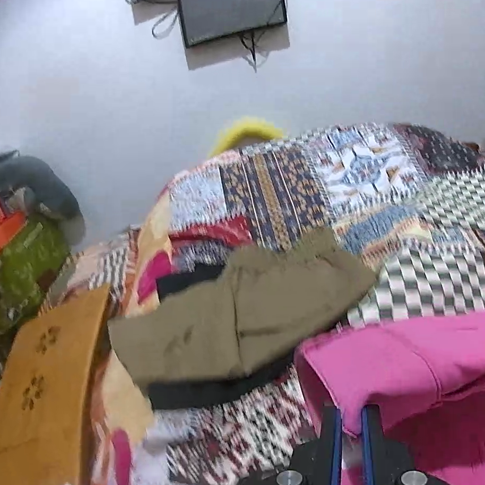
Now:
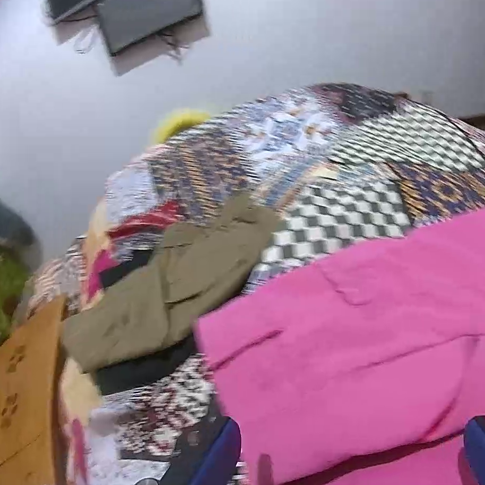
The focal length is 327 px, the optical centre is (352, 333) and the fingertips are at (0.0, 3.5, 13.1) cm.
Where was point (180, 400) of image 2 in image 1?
[246, 436]
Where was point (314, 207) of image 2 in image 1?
[413, 270]
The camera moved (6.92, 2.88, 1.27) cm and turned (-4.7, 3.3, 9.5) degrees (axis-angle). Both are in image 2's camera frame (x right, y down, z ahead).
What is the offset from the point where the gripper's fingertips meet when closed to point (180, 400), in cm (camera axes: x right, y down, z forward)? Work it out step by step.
Same point in image 1: (246, 436)
Lens distortion: too large to triangulate
Depth ≈ 30.6 cm
Right of the camera ≈ -18.2 cm
Down from the camera ≈ 7.0 cm
From the fingertips = (right, down, depth) − fingertips = (-18.2, 7.0, 30.6) − (0.0, 3.5, 13.1) = (-18.2, 3.5, 17.5) cm
If I closed now, would that point be between the fingertips? no
